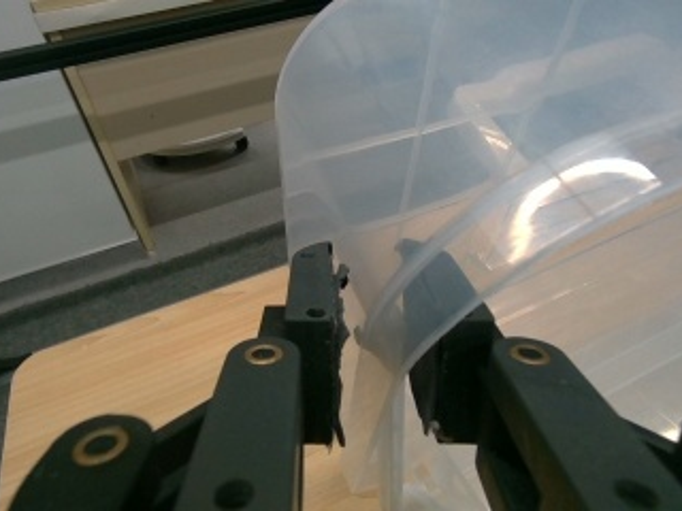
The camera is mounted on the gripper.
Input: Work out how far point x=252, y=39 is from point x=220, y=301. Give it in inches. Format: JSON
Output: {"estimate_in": 40.1}
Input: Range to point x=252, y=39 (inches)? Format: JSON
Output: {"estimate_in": 48.7}
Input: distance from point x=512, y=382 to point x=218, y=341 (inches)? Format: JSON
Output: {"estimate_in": 14.7}
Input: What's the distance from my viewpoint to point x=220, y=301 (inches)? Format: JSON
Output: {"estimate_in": 17.6}
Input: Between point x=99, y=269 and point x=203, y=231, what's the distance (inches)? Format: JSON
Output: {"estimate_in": 13.4}
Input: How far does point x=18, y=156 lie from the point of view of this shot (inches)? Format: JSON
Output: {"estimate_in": 44.4}
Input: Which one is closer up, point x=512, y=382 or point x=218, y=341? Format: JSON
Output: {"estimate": "point x=512, y=382"}
